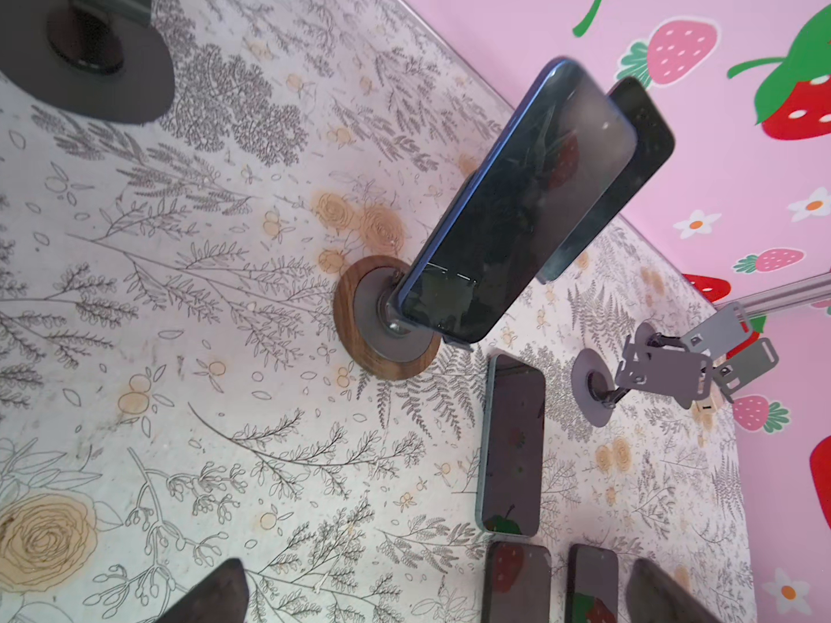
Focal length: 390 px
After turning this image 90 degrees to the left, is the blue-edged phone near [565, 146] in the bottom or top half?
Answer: Top
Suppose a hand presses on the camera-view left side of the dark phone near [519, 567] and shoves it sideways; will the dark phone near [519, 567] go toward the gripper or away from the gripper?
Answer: Away from the gripper
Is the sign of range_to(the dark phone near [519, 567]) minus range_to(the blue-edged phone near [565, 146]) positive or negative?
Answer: Positive
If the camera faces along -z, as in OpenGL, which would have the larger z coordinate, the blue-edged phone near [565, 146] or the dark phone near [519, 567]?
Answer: The blue-edged phone
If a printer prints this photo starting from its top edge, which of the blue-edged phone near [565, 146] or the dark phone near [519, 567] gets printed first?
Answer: The blue-edged phone
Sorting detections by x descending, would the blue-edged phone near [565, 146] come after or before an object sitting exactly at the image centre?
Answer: Before
